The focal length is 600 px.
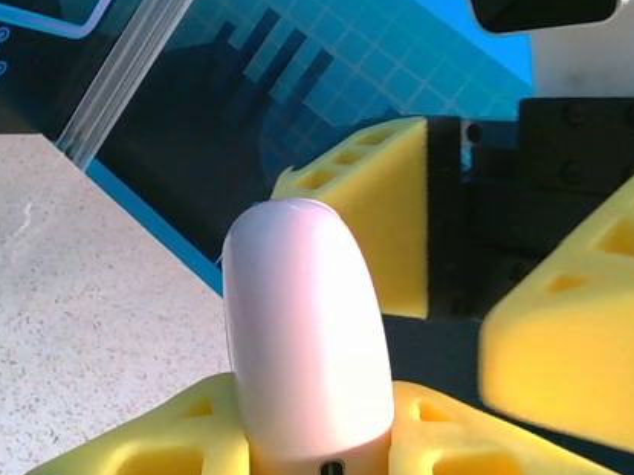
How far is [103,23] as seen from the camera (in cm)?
69.9

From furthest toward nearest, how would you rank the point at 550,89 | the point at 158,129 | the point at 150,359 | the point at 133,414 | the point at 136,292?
the point at 158,129
the point at 136,292
the point at 150,359
the point at 133,414
the point at 550,89

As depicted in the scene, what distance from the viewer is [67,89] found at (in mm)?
731

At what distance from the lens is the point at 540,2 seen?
0.461 feet

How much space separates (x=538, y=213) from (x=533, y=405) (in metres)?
0.089

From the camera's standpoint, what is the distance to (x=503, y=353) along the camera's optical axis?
0.277 ft

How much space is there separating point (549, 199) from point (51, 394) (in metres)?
0.403

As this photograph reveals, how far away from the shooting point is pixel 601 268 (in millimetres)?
86

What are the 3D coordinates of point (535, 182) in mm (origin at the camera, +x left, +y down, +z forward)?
(-59, -15, 161)

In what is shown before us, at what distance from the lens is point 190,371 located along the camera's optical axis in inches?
22.26

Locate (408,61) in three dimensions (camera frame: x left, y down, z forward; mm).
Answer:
(-106, -203, 675)

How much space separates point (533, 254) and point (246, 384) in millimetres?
116

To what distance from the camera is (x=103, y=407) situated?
46.5 cm

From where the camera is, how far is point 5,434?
393mm

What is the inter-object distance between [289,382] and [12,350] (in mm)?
447

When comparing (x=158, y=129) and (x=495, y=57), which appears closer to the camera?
(x=495, y=57)

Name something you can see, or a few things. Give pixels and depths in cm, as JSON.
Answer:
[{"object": "case", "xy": [303, 353], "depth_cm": 7.3}]

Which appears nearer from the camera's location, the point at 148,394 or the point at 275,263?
the point at 275,263
